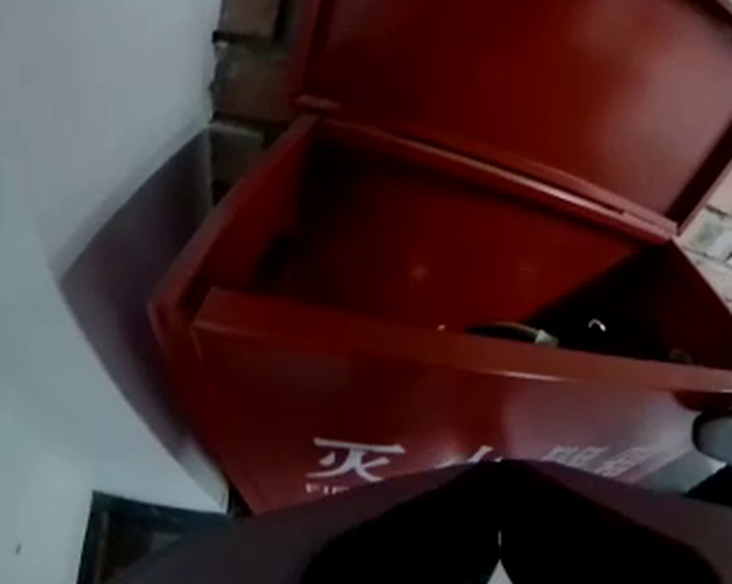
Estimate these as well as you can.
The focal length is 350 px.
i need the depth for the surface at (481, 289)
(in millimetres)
321 millimetres
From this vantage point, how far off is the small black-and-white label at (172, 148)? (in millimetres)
I can't answer that: there isn't a small black-and-white label in the photo.
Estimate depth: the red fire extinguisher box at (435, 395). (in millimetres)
124 millimetres
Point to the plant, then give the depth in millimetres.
There isn't a plant in this view.
